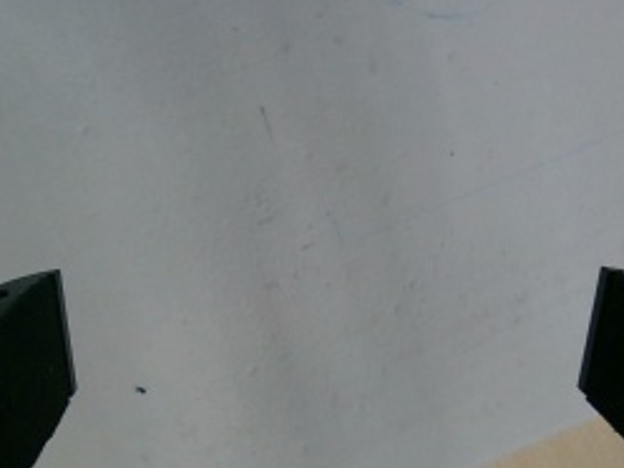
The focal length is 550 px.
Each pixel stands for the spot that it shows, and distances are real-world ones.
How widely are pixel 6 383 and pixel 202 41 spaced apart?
0.575 feet

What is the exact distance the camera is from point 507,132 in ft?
0.810

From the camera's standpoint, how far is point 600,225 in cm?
25.9

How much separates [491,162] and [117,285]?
0.168 metres

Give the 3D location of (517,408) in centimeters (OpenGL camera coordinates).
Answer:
(9.3, -8.0, -25.5)

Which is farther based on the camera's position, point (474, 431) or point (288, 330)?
point (474, 431)

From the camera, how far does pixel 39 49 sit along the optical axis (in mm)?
205

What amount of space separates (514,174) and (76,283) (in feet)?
0.629

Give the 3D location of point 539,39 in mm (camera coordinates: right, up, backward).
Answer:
(97, 84, -247)

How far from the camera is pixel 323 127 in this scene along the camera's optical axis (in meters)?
0.230

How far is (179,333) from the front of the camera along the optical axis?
0.221m

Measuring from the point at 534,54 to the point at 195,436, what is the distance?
0.720 feet

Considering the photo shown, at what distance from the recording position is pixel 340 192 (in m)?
0.233

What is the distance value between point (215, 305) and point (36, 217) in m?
0.079

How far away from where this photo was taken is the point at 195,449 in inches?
8.84

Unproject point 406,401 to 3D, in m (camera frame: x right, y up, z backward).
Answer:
(0.041, -0.074, -0.243)

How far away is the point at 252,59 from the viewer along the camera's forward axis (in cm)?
22.2

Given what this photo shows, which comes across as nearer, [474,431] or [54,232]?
[54,232]

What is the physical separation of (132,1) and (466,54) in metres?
0.139

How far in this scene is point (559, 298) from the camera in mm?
257

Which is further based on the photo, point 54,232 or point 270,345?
point 270,345
